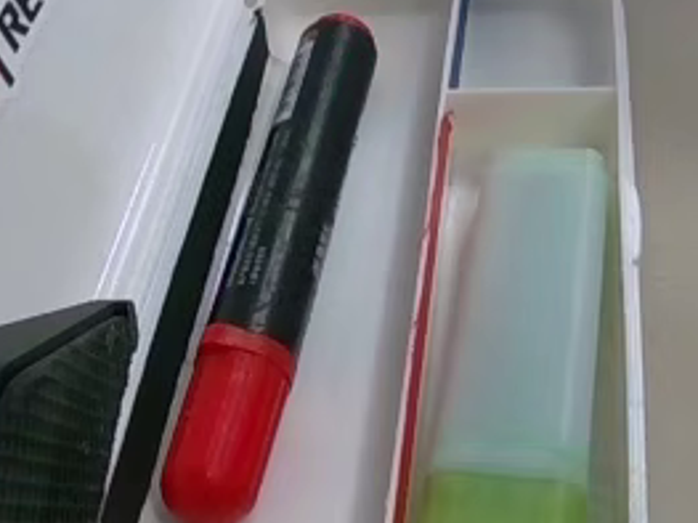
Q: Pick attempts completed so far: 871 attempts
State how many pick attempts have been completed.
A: 871 attempts
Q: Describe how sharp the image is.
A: Somewhat soft and blurry.
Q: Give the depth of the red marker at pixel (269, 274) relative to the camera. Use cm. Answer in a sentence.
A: Looking through the camera, the red marker at pixel (269, 274) is about 20.2 cm away.
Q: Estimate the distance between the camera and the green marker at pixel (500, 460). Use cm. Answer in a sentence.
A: The z-distance from the camera to the green marker at pixel (500, 460) is 17.0 cm.
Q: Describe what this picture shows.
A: A black marker with a red cap lies in a white compartmented container, next to a pale translucent object with a green lower part.
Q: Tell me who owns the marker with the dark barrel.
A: Can't tell from the photo.
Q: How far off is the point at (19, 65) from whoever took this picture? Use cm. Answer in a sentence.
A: Looking through the camera, the point at (19, 65) is about 18.8 cm away.
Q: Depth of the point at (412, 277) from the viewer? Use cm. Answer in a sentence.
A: From the viewpoint of this photo, the point at (412, 277) is 21.3 cm away.
